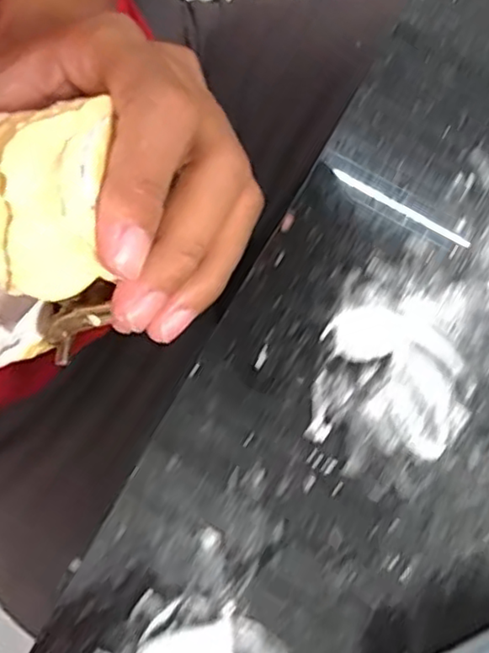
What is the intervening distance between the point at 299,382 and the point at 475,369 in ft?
0.169

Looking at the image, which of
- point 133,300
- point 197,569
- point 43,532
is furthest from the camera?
point 43,532

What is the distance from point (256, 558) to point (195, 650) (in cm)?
2.6

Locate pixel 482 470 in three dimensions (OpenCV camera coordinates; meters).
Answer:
(0.068, 0.039, 0.173)

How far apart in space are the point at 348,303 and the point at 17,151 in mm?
97

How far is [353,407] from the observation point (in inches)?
7.07

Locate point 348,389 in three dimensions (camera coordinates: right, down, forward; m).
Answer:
(0.031, 0.017, 0.180)

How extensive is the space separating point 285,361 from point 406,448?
4.2 centimetres

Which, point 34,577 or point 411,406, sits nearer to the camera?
point 411,406

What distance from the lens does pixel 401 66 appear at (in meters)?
0.175

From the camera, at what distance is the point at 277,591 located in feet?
0.608

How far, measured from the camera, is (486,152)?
16.8 cm

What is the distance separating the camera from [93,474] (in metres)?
0.409

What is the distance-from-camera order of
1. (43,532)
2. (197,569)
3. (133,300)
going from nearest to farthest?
(133,300) → (197,569) → (43,532)

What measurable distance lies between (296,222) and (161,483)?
8.1cm

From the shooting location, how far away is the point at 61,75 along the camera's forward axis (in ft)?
0.583

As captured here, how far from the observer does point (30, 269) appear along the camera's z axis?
16.1cm

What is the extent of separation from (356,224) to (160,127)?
0.214ft

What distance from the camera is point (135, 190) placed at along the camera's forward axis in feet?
0.499

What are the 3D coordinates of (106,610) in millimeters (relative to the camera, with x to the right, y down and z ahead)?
(-33, 71, 195)

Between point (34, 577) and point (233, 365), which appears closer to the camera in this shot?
point (233, 365)

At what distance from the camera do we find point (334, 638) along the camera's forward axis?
18.2cm

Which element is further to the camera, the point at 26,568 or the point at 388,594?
the point at 26,568
